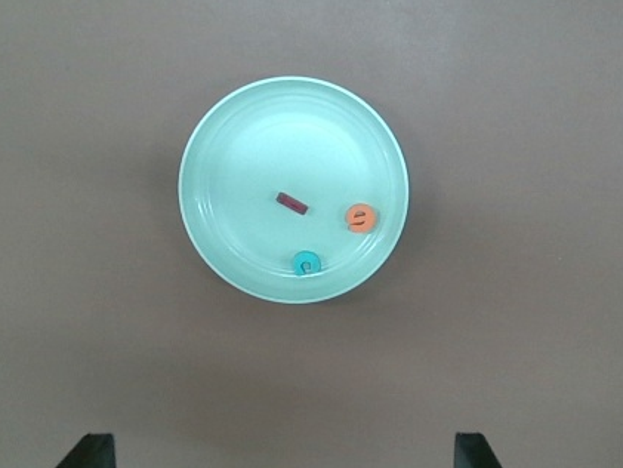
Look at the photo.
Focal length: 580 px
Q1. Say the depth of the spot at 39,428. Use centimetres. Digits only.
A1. 58.8

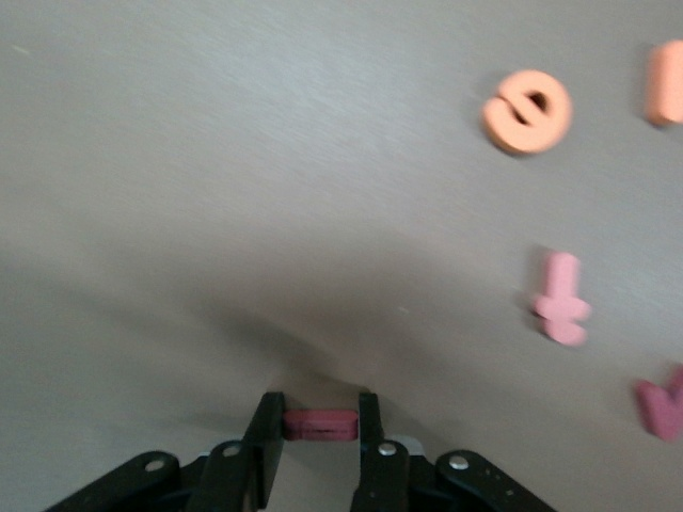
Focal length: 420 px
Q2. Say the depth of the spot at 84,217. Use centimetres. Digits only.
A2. 14.3

